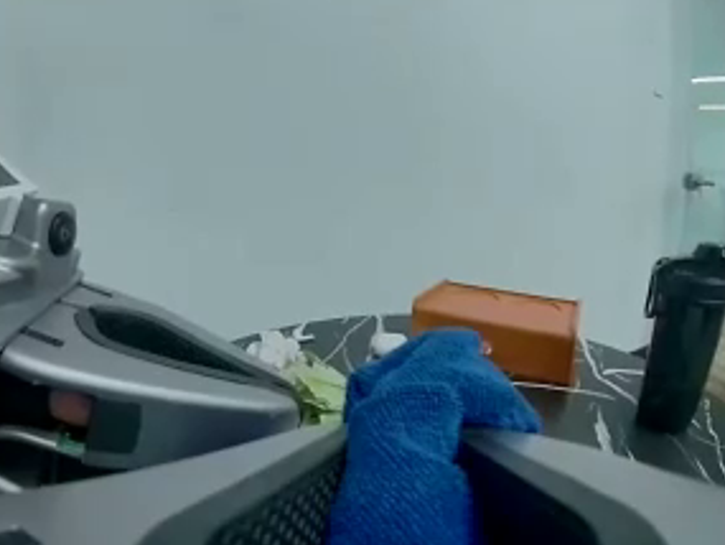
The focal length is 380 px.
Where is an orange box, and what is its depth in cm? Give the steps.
Location: (527, 329)
Edges: (414, 318), (577, 344)
Span in the image = √((577 - 414)² + (344 - 318)²) = 165 px
Real span ≈ 23.9 cm
Depth = focal length × real span / span in the image = 380 × 23.9 / 165 = 55.0 cm
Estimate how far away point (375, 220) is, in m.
1.090
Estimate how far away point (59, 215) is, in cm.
11.5
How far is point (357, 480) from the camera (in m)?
0.081
